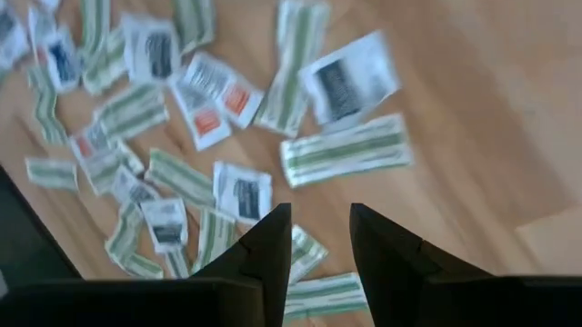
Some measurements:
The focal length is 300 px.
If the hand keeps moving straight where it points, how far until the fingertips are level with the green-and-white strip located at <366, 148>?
Looks like 93 mm.
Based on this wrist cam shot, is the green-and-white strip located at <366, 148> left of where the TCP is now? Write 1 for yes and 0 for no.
0
